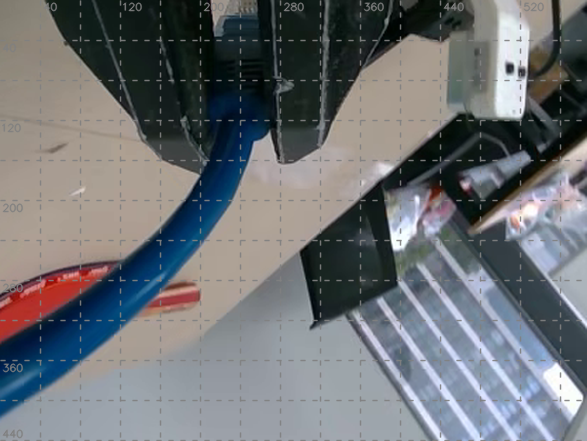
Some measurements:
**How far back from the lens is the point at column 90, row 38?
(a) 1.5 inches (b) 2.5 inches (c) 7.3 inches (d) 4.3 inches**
b

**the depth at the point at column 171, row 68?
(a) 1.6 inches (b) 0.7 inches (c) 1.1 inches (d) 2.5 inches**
d

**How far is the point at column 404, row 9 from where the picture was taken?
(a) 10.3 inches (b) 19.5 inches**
a

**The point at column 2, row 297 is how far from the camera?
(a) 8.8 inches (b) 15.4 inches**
b

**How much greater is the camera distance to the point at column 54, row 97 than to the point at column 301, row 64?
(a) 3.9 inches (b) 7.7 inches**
b

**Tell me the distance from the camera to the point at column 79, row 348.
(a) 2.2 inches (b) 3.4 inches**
a

